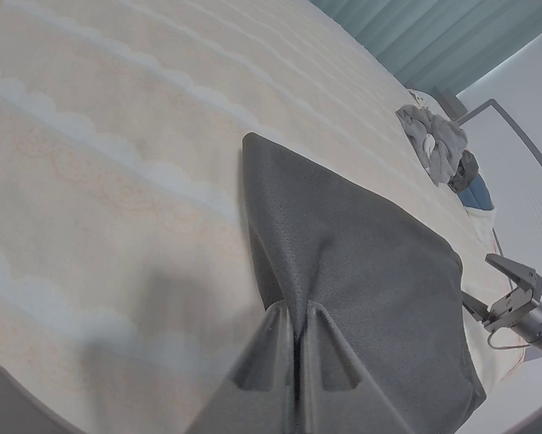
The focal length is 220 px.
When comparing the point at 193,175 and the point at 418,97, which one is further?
the point at 418,97

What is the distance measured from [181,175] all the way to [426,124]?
598 millimetres

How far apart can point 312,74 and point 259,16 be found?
14.5 cm

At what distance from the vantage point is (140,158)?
0.339ft

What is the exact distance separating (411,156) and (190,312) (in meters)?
0.459

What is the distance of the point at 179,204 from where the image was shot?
107 millimetres

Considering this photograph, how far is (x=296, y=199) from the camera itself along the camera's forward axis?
0.442 ft

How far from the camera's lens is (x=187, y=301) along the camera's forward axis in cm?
9.2

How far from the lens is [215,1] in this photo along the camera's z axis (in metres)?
0.216

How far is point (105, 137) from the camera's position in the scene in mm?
95

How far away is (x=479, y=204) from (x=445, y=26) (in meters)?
1.334

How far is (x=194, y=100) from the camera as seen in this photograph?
13.7 centimetres

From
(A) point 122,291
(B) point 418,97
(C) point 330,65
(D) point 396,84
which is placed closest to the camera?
(A) point 122,291

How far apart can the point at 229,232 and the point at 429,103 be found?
1.384 metres

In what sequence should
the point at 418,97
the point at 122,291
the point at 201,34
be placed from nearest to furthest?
1. the point at 122,291
2. the point at 201,34
3. the point at 418,97

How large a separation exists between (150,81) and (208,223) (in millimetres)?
106

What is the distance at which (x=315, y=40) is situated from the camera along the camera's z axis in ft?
1.219

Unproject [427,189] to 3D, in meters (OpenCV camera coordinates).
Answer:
(0.297, -0.047, 0.351)

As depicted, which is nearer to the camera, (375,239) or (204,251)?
(204,251)

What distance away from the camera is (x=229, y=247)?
0.113m

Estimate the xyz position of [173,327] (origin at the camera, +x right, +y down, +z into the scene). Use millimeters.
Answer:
(-41, 46, 84)

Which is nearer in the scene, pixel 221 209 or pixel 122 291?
pixel 122 291

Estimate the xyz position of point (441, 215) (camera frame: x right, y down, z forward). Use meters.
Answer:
(0.329, 0.003, 0.350)
